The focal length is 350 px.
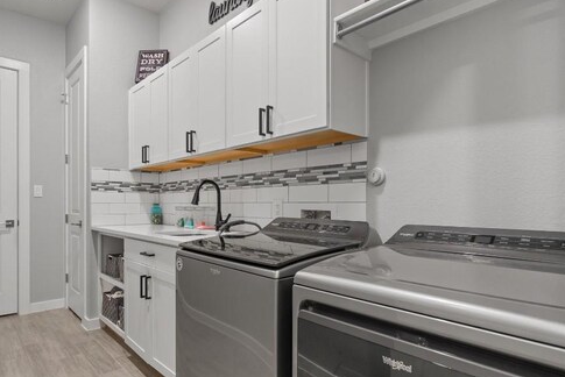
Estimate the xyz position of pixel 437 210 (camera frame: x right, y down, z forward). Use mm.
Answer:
(606, 88, 1417)

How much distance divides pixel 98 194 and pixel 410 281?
111 inches

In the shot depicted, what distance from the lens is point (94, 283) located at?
2.87m

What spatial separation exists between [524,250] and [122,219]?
9.65ft

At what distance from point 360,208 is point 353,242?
0.87 ft

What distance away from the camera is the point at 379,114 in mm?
1629

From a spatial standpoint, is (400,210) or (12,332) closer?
(400,210)

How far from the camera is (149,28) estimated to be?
10.9ft

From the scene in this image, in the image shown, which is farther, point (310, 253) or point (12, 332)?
point (12, 332)

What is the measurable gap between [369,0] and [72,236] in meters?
3.21

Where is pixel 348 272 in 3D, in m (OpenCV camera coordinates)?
(0.18, 0.23, 0.95)

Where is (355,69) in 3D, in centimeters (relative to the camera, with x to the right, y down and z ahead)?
(32, -53, 161)

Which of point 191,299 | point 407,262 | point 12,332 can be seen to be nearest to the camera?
point 407,262

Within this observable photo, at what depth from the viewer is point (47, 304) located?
3.29 metres

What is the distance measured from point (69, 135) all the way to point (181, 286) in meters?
2.73

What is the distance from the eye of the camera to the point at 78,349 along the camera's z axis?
242 centimetres

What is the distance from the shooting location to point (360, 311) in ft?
2.83

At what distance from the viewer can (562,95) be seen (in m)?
1.17

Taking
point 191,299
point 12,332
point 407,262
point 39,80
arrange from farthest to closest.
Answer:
point 39,80, point 12,332, point 191,299, point 407,262

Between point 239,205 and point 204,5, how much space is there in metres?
1.63

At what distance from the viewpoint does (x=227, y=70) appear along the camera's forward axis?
1.99 meters

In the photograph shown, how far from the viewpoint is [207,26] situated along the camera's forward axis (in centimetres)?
271

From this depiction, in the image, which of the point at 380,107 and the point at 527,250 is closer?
the point at 527,250
